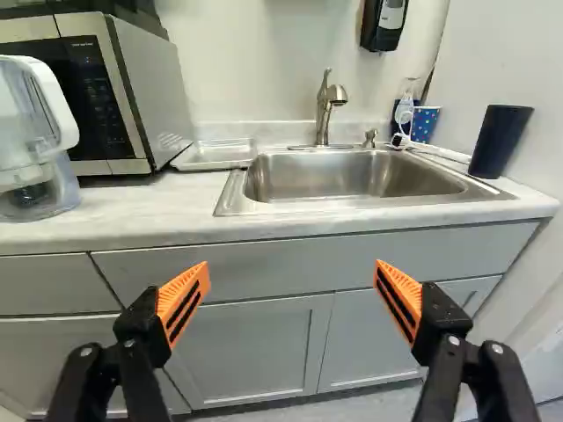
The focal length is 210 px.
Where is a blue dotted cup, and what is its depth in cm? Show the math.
Pixel: (424, 123)
Edge pixels: (412, 121), (435, 125)
Size in pixels = sqrt((435 - 412)^2 + (125 - 121)^2) = 23 px
Physical size ≈ 8.1 cm
Depth = focal length * physical size / size in pixels = 210 * 8.1 / 23 = 74.0 cm
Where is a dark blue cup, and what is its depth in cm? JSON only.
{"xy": [500, 141], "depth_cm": 48.1}
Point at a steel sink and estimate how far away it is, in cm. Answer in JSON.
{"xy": [352, 180], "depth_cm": 83.3}
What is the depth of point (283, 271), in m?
0.43
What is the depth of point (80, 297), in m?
0.40
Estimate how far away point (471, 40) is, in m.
0.60
